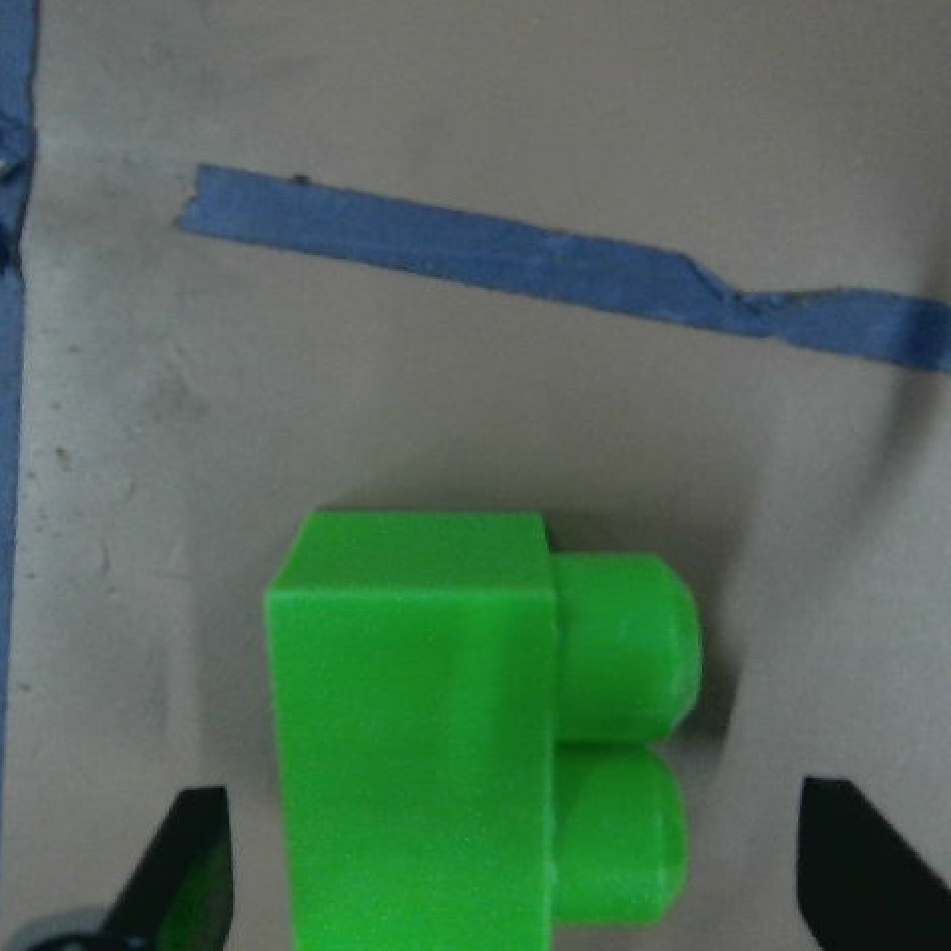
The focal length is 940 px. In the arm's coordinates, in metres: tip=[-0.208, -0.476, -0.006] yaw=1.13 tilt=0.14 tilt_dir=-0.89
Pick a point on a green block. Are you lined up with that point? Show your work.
Green block: at (451, 658)
Where the gripper would land: (509, 805)
Offset right in the image ≈ -0.007 m
Offset up in the image ≈ 0.041 m
Image right, in the arm's axes = (cos(yaw), sin(yaw)) = (cos(1.13), sin(1.13)) = (0.427, 0.904)
Image up, in the arm's axes = (-sin(yaw), cos(yaw)) = (-0.904, 0.427)
Move = offset right · image right + offset up · image up = -0.007 · (0.427, 0.904) + 0.041 · (-0.904, 0.427) = (-0.040, 0.011) m
Goal = tip + move = (-0.208, -0.476) + (-0.040, 0.011) = (-0.248, -0.465) m
Length of the move = √((-0.040)² + 0.011²) = 0.041 m
Lined up (within 0.02 m)? 0.041 ≥ 0.02, so no
